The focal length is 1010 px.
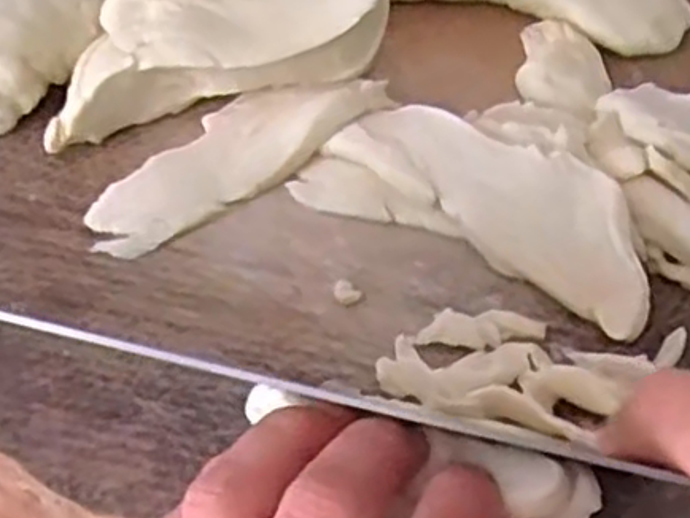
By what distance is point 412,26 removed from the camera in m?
0.36

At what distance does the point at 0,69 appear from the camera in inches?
12.12

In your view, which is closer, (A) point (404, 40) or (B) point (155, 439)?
(B) point (155, 439)

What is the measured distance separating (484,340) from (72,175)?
136 mm

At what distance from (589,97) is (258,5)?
0.360 ft

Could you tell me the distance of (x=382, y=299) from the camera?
0.29 meters

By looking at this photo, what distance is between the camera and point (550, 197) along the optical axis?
11.26 inches

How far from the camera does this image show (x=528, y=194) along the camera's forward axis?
288mm

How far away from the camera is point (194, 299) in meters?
0.28

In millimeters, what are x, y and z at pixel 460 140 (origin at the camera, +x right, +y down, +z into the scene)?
(34, -35, 298)

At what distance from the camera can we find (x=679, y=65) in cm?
34.4

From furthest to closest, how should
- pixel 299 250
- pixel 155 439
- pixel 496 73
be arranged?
1. pixel 496 73
2. pixel 299 250
3. pixel 155 439

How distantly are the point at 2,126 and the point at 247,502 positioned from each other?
0.16 m

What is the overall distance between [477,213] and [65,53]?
13.8 centimetres

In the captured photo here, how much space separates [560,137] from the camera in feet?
0.98

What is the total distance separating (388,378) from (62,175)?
12.2 centimetres

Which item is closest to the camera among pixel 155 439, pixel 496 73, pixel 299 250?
pixel 155 439

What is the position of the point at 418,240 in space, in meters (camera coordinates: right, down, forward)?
(0.022, -0.005, 0.297)

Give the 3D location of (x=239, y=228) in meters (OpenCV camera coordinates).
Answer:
(-0.031, -0.009, 0.301)

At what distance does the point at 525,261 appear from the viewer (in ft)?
0.94

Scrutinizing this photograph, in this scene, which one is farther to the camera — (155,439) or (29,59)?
(29,59)

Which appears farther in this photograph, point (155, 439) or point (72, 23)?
point (72, 23)
